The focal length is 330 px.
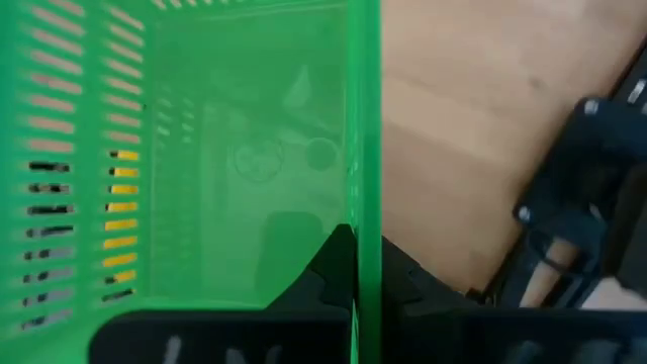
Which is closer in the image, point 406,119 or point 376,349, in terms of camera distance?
point 376,349

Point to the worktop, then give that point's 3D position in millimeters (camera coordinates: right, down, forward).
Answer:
(465, 111), at (142, -70, 321)

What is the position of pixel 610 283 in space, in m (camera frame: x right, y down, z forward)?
(0.271, 0.097, 0.303)

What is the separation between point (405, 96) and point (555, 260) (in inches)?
8.54

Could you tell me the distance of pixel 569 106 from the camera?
29.5 cm

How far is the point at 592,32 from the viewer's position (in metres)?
0.277

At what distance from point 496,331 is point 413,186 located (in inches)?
12.99

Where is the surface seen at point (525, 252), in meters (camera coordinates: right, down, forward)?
(0.200, 0.070, 0.318)

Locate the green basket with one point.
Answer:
(202, 173)

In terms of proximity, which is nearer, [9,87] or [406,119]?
[9,87]

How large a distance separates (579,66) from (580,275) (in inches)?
7.65

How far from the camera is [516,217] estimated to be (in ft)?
1.011

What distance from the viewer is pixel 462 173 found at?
336mm

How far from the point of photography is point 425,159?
34.4 centimetres

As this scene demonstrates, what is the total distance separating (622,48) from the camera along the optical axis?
274 mm

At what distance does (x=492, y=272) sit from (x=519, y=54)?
8.84 inches

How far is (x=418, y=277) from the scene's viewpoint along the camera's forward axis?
67mm

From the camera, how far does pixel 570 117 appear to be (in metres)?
0.278

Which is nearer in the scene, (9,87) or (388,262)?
(388,262)
